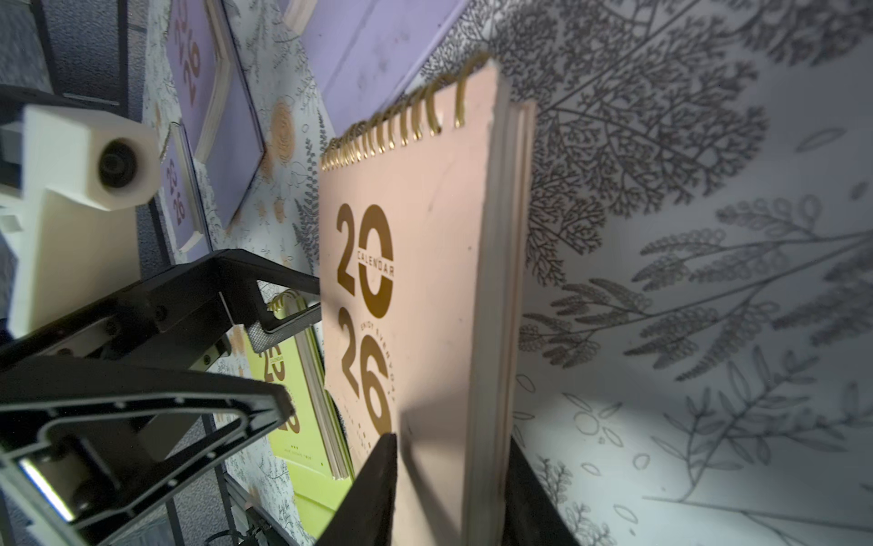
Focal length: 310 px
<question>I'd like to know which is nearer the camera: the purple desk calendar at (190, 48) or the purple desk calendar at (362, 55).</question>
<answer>The purple desk calendar at (362, 55).</answer>
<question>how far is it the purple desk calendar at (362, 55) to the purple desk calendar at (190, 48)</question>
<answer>About 10.5 inches.</answer>
